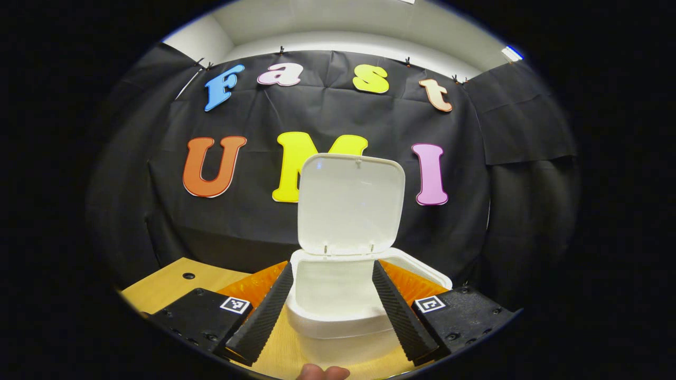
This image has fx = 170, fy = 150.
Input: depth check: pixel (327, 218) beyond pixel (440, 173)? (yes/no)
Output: no
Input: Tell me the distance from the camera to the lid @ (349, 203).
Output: 0.267m
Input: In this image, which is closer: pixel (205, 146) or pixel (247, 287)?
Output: pixel (247, 287)
